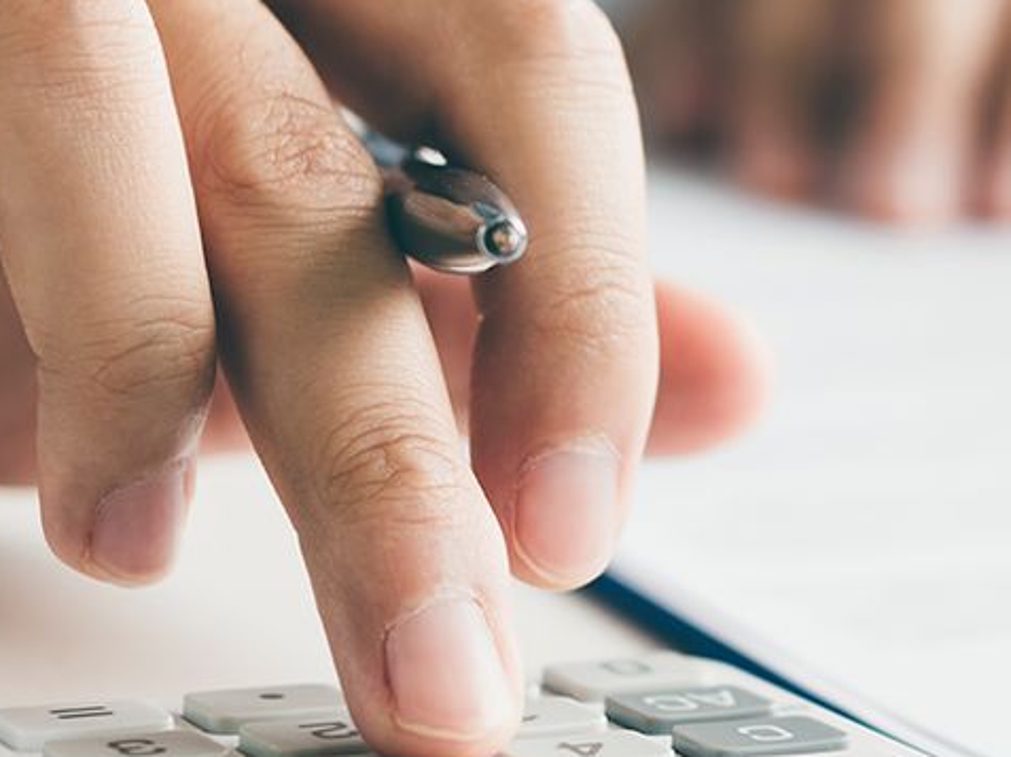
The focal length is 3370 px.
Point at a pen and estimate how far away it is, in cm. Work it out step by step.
Position in the image: (446, 210)
Endpoints: (359, 132), (513, 261)
Apparent size = √((513 − 359)² + (261 − 132)²) = 201 px
Real size ≈ 1.8 cm
Depth = focal length × real size ÷ apparent size = 3370 × 1.8 ÷ 201 = 30.2 cm
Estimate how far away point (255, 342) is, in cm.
30.5
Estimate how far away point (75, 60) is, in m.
0.301
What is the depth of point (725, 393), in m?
0.348
